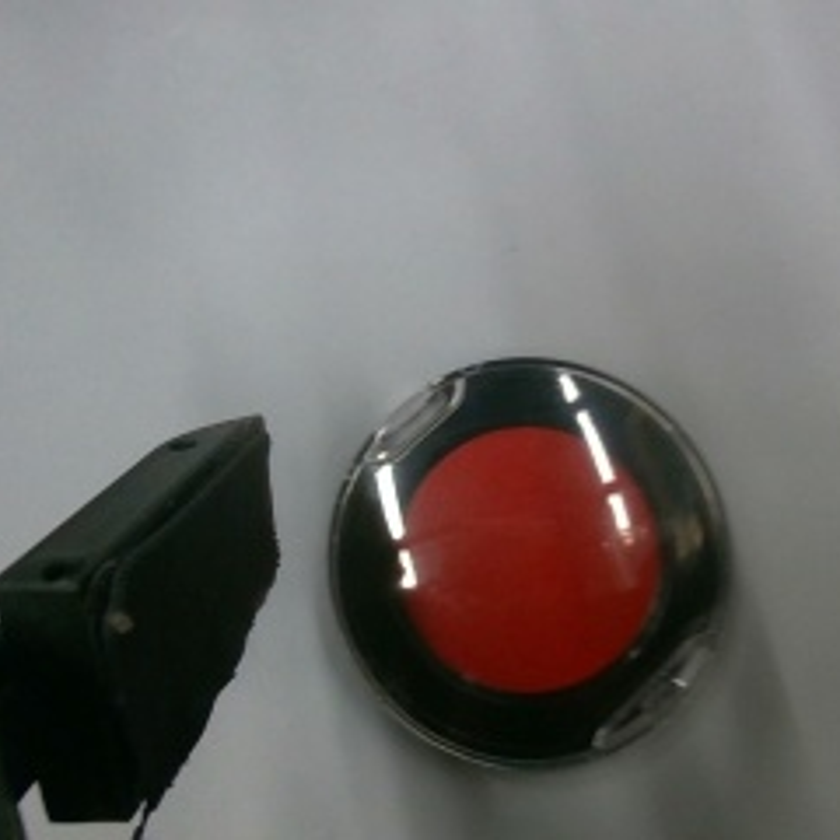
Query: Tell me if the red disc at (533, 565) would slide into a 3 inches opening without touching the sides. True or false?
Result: True
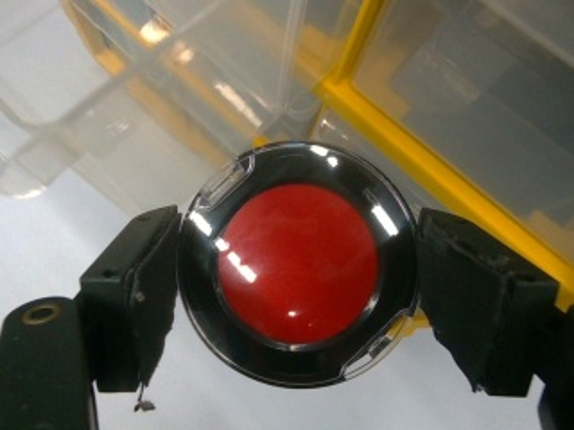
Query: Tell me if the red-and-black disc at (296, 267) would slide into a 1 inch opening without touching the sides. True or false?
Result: False
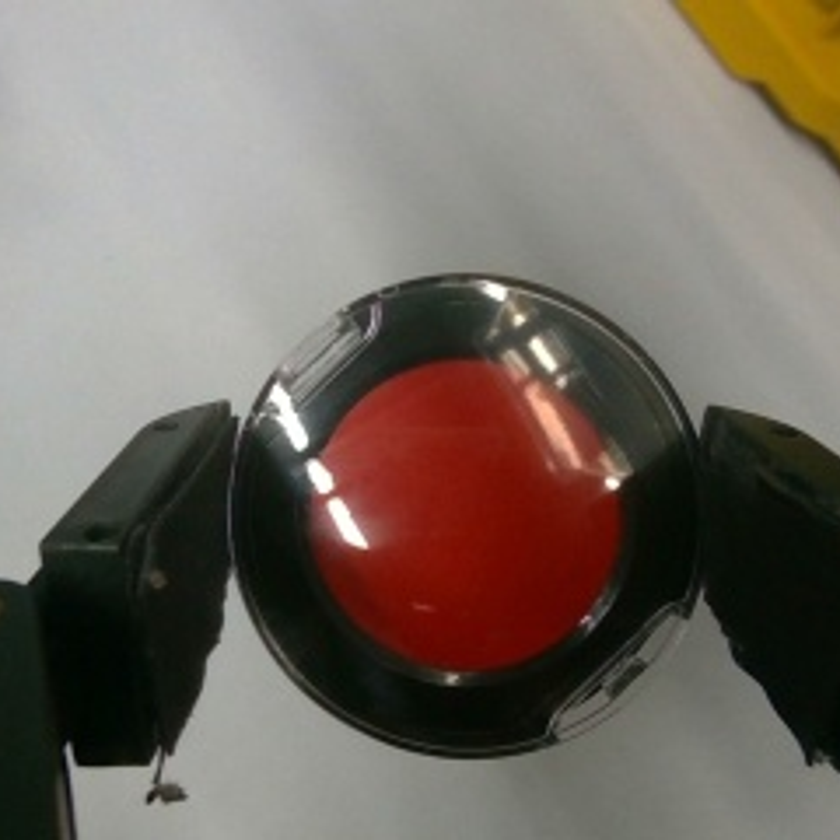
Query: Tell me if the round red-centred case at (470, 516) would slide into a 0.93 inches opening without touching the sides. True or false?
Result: False
